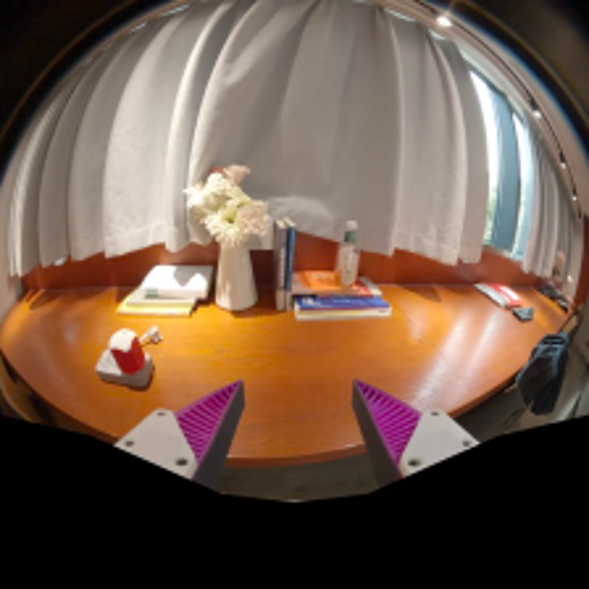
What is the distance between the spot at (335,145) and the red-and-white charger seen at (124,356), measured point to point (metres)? Roughly 0.810 m.
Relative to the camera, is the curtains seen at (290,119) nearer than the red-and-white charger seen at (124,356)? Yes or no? No.
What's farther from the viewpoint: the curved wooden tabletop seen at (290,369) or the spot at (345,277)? The spot at (345,277).
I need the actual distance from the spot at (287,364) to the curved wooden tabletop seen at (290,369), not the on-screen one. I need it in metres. Roughly 0.017 m.
